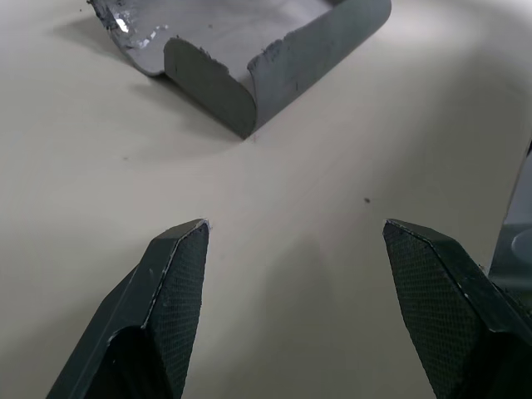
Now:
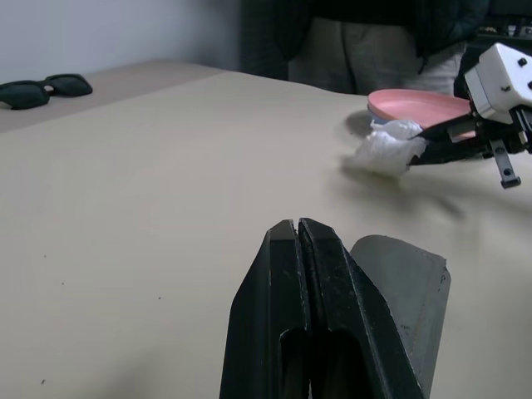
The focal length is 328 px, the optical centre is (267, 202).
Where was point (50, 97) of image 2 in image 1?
out of view
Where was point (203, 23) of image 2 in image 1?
out of view
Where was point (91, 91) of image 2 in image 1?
out of view
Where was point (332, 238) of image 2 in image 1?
on the gripper
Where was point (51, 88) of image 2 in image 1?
out of view
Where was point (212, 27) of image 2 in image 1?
out of view
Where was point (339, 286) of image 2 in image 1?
on the gripper
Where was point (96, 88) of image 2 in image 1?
out of view
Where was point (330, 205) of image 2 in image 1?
out of view
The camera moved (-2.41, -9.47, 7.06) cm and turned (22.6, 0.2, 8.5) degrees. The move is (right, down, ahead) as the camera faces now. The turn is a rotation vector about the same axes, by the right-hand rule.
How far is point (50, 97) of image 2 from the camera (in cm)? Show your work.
Same point in image 1: out of view, so can't triangulate
Estimated depth ≈ 50.7 cm
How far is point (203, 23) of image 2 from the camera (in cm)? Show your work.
Same point in image 1: out of view, so can't triangulate
Estimated depth ≈ 87.1 cm
